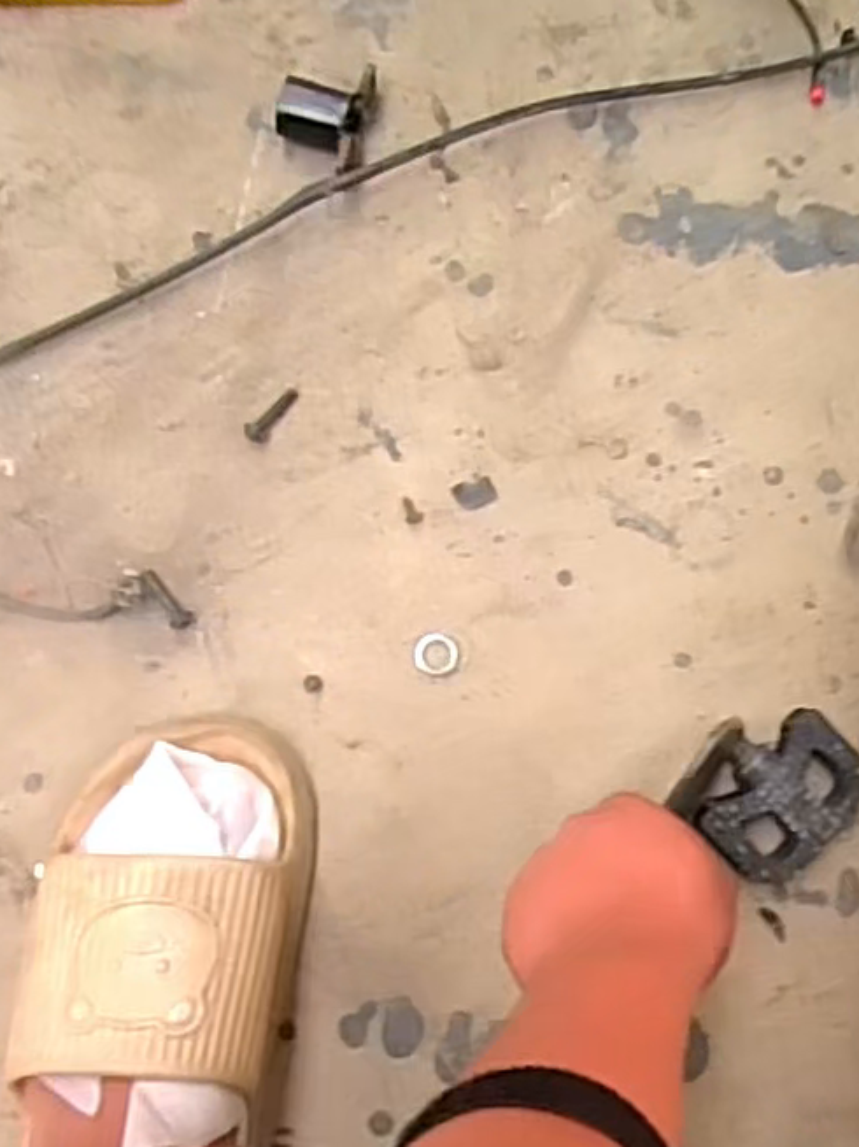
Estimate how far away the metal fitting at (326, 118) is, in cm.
56.3
